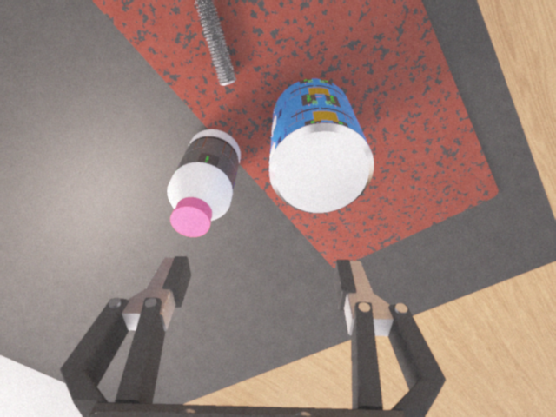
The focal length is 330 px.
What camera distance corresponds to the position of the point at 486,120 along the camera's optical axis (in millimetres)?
326

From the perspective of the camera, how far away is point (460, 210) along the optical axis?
38.8cm

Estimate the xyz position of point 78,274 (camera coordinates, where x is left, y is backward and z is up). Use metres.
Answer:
(0.280, -0.468, -0.092)

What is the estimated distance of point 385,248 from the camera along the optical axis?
0.430 metres

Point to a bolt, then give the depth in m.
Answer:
(215, 42), 0.268 m

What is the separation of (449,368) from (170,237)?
242.4cm

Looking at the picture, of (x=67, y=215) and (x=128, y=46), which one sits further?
(x=67, y=215)

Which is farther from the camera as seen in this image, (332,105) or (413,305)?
(413,305)

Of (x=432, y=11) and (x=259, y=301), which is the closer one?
(x=432, y=11)

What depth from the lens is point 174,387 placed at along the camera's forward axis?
0.665 m

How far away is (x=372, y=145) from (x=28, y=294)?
0.530m

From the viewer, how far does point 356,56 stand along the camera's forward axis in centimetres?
29.0

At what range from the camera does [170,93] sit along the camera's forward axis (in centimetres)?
31.4

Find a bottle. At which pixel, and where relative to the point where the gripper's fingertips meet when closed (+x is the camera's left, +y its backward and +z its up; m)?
[203, 182], offset (0.052, -0.100, 0.051)

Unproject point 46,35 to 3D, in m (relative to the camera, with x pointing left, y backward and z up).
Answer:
(0.199, -0.286, 0.149)

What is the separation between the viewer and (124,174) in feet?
1.209

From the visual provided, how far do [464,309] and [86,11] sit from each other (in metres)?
2.086

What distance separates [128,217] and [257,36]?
25.9 cm

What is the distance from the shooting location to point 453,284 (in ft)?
1.539

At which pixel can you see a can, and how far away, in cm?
[318,148], 22.3 cm
